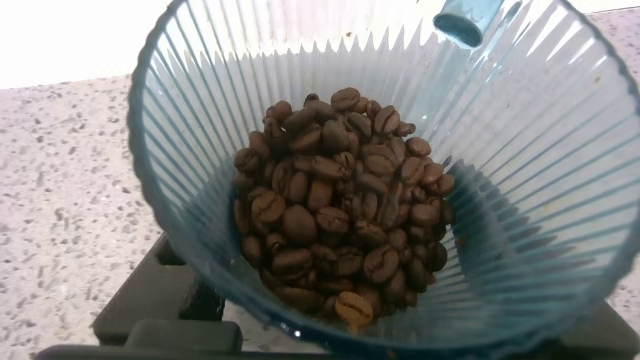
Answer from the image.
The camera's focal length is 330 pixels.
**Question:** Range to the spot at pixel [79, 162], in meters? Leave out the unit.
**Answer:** 0.159

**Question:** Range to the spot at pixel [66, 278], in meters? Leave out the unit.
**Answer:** 0.136

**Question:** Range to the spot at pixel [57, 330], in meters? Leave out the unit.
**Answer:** 0.127

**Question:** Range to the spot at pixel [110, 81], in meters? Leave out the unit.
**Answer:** 0.182

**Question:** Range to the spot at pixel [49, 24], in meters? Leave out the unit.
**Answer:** 0.159

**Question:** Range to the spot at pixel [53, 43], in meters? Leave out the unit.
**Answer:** 0.166

